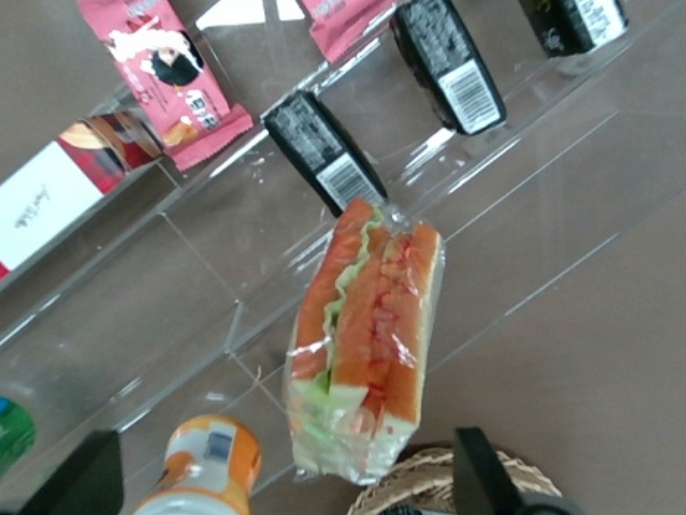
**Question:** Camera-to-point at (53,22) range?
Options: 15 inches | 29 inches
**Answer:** 15 inches

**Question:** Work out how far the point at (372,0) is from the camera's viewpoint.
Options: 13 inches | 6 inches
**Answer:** 13 inches

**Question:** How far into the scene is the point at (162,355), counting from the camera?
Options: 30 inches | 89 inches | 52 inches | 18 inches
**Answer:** 18 inches

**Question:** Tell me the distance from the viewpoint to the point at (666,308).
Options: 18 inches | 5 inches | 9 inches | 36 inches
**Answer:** 18 inches

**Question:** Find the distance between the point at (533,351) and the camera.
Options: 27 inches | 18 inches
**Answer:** 18 inches

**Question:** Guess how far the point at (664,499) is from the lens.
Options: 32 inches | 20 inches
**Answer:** 20 inches

